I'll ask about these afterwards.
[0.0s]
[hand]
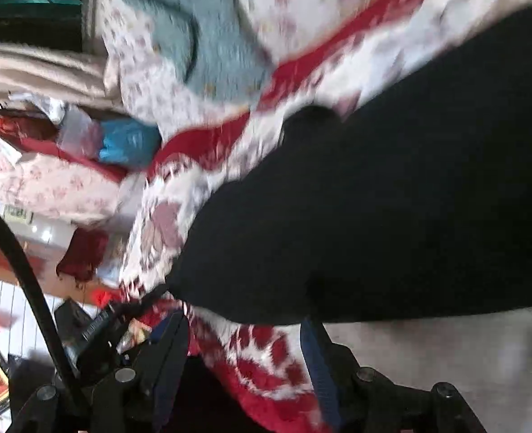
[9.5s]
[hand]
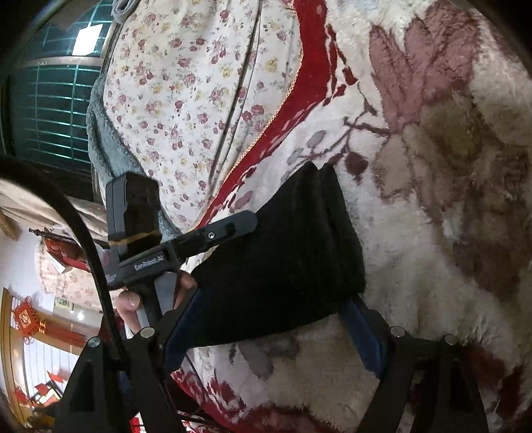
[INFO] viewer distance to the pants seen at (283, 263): 12.3 cm.
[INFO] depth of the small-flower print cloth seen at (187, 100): 39.5 cm.
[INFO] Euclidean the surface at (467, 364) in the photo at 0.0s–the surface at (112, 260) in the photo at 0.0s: 171.2 cm.
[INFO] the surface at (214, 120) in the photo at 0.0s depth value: 68.0 cm.
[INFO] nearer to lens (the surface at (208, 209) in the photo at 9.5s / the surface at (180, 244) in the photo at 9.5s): The surface at (180, 244) in the photo at 9.5s.
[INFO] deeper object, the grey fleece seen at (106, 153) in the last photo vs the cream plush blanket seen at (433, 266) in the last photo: The grey fleece.
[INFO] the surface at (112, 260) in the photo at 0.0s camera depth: 146.2 cm.
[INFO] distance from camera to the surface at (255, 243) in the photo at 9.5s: 15.2 cm.
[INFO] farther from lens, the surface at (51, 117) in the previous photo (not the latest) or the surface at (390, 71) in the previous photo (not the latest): The surface at (51, 117) in the previous photo (not the latest).
